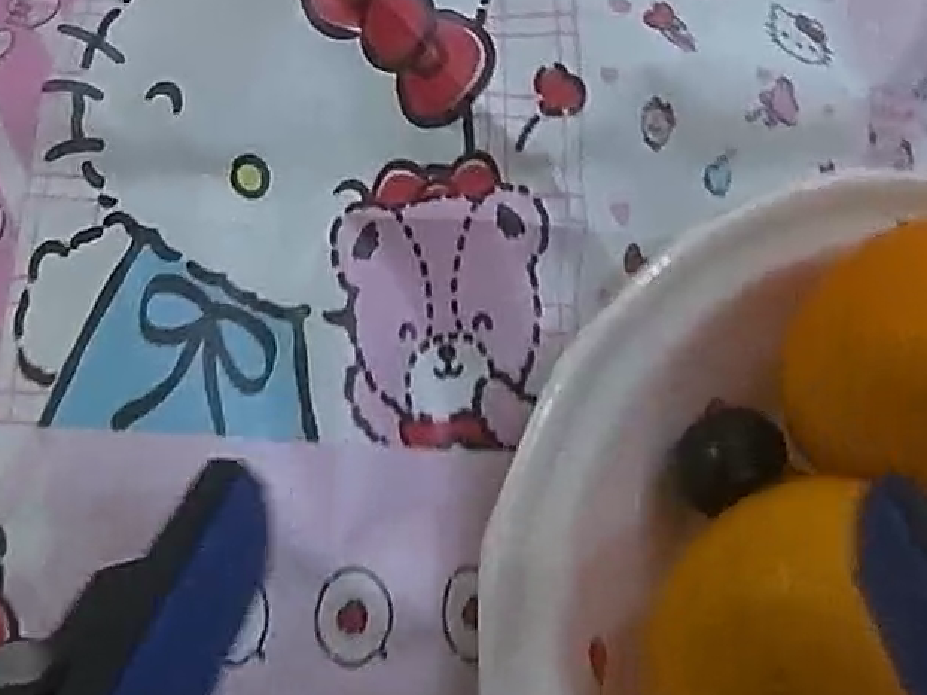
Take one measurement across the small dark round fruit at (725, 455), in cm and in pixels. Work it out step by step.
True size ≈ 2.3 cm
Edges: (676, 482), (778, 427)
Size in the image = √((778 - 676)² + (482 - 427)²) = 116 px
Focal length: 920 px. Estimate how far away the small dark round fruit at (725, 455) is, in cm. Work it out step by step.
Distance = focal length · true size / size in the image = 920 · 2.3 / 116 = 18.2 cm
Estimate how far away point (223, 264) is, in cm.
17.2
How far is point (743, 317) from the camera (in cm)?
18.8
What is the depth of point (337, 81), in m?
0.192
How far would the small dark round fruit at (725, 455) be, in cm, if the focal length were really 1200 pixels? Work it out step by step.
Distance = focal length · true size / size in the image = 1200 · 2.3 / 116 = 23.8 cm
